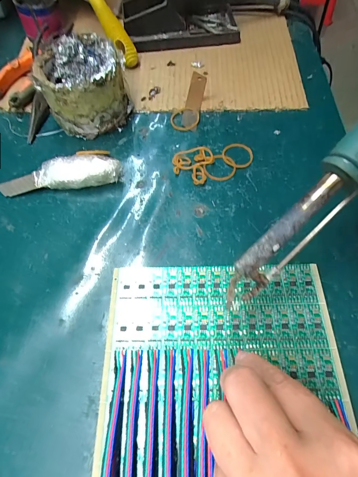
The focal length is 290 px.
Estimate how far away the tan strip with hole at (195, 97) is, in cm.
33.5
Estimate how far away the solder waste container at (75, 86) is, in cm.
30.1
